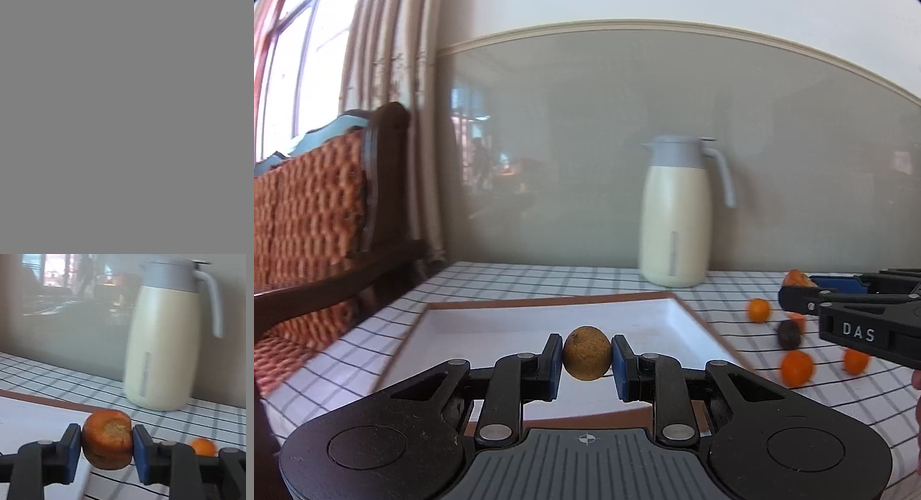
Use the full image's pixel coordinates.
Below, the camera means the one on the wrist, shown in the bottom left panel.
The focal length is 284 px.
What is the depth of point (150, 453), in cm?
10.0
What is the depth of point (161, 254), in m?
0.571
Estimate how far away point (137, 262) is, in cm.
59.8
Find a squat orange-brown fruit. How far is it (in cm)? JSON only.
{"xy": [107, 444], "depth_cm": 12.3}
